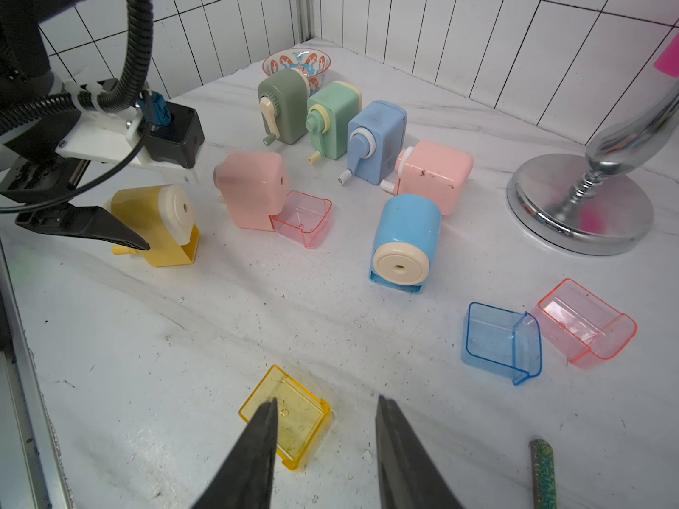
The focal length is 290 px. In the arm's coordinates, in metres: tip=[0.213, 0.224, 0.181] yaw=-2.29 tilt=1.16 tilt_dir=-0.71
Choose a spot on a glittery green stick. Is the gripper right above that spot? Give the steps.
Glittery green stick: pixel (541, 471)
Spot straight below the gripper: (336, 469)
Offset right in the image ≈ 0.154 m
Offset up in the image ≈ -0.002 m
Image right, in the arm's axes = (cos(yaw), sin(yaw)) = (cos(-2.29), sin(-2.29)) = (-0.659, -0.752)
Image up, in the arm's axes = (-sin(yaw), cos(yaw)) = (0.752, -0.659)
Move = offset right × image right + offset up × image up = 0.154 × (-0.659, -0.752) + (-0.002) × (0.752, -0.659) = (-0.103, -0.114) m
Target = tip + move = (0.213, 0.224) + (-0.103, -0.114) = (0.110, 0.110) m
Distance to move = √((-0.103)² + (-0.114)²) = 0.154 m
Lined up (within 0.02 m)? 0.154 ≥ 0.02, so no
